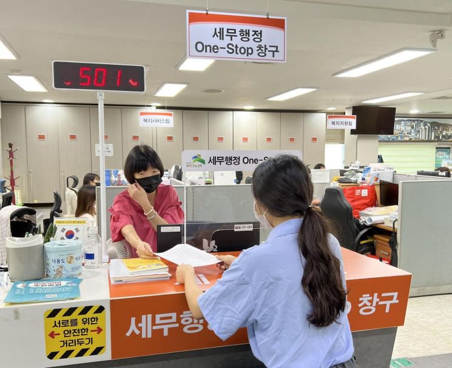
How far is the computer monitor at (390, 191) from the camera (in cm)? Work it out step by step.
Opposite edges: (388, 181), (388, 205)
Actual span ≈ 32.2 cm
Span in pixels = 205 − 181 = 24 px
Focal length ≈ 380 px
Distance from the camera = focal length × actual span ÷ span in pixels = 380 × 32.2 ÷ 24 = 509.8 cm
